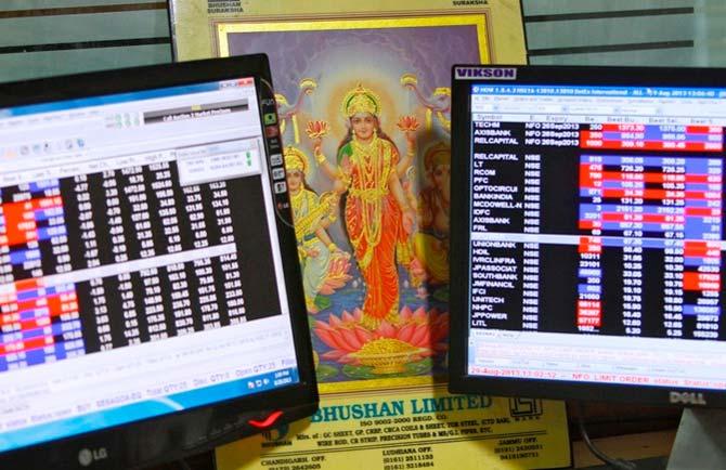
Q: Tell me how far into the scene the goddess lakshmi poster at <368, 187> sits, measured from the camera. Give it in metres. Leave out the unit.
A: 1.22
